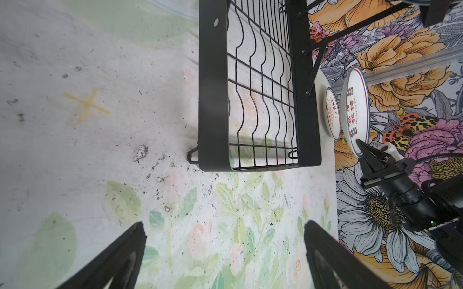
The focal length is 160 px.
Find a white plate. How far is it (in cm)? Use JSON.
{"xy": [354, 98], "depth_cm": 41.8}
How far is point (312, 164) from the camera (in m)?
0.34
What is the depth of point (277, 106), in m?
0.34
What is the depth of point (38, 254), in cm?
11.6
